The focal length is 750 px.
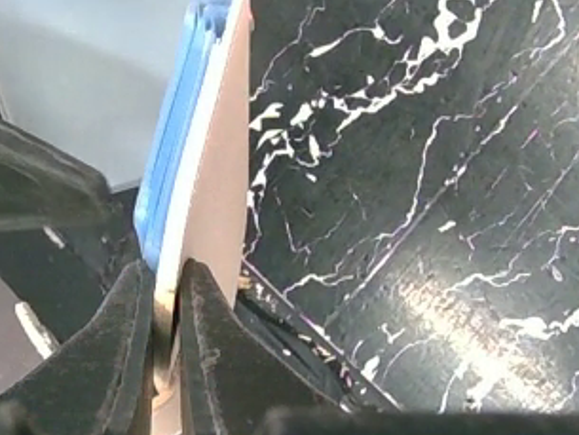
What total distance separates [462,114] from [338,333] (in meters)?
0.134

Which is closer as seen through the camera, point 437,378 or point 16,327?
point 437,378

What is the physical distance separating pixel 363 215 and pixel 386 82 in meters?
0.073

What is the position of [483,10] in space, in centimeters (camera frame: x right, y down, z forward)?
(9.7, -10.5, 39.0)

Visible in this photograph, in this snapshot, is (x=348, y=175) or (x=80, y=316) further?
(x=80, y=316)

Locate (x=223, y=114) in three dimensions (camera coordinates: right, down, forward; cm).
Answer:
(-1.4, -2.2, 15.5)

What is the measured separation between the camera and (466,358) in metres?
0.399

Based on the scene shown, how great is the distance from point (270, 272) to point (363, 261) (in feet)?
0.180

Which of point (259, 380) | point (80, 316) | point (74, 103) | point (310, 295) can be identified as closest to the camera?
point (259, 380)

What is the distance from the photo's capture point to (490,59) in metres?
0.389

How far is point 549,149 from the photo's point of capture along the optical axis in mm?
381

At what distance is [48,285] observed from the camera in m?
0.496

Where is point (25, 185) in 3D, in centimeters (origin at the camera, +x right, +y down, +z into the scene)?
(-5.6, -0.7, 15.1)

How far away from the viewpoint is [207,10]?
0.521 ft

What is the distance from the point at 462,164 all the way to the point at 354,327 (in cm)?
10.4

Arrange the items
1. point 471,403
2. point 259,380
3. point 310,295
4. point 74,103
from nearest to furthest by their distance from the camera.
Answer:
point 259,380 → point 74,103 → point 471,403 → point 310,295

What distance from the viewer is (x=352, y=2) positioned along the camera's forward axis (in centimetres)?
41.4

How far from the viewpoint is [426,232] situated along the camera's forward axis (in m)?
0.404

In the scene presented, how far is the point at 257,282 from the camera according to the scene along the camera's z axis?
442 mm

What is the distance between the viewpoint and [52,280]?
495 millimetres

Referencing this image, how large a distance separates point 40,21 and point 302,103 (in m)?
0.266

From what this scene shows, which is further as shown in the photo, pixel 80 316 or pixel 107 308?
pixel 80 316

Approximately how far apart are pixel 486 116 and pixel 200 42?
263mm
